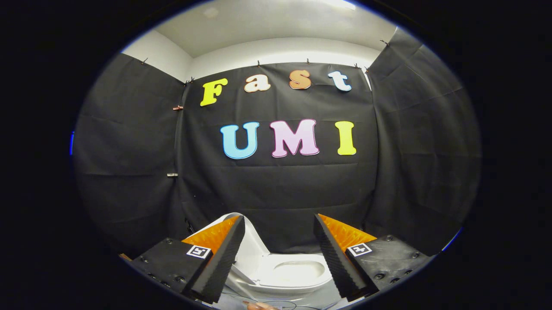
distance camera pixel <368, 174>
989 mm

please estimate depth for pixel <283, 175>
1001 mm

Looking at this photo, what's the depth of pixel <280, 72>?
1143 mm

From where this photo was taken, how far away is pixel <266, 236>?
986 mm

